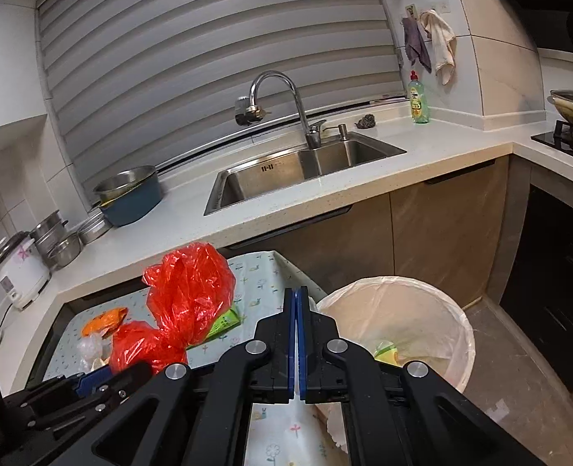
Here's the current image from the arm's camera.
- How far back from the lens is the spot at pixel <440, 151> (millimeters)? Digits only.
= 582
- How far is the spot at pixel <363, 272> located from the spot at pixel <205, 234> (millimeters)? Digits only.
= 430
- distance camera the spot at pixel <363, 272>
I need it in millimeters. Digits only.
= 684
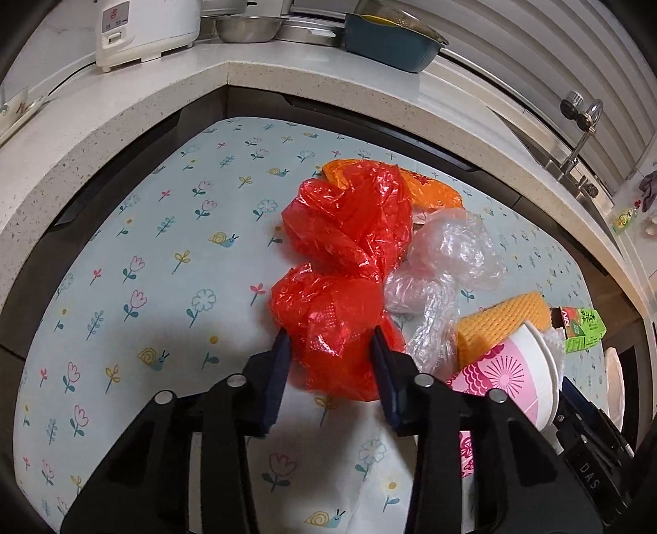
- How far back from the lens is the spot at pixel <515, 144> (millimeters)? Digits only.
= 360
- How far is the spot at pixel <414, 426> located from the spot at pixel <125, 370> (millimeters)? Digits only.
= 157
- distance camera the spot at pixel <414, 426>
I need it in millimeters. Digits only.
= 65
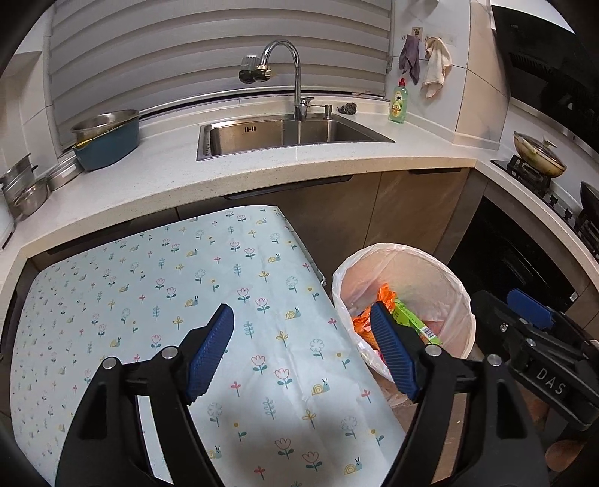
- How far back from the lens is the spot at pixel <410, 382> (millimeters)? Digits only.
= 64
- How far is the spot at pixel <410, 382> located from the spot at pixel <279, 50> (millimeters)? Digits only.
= 1100
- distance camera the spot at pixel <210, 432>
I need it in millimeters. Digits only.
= 160
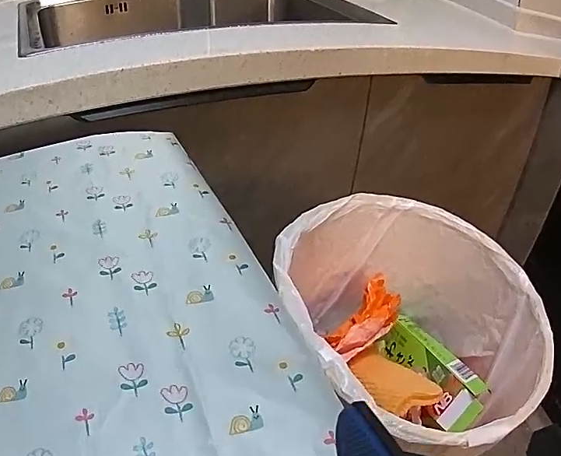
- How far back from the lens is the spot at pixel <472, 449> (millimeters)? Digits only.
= 273
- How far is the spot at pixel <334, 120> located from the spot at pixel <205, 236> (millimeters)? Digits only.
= 365
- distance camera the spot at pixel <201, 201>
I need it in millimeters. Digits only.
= 398
